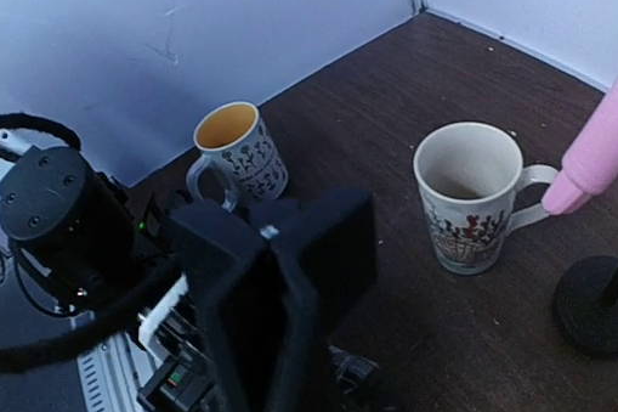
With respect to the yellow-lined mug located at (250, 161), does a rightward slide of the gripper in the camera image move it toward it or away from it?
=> away from it
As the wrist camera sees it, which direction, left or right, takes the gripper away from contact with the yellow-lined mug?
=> right
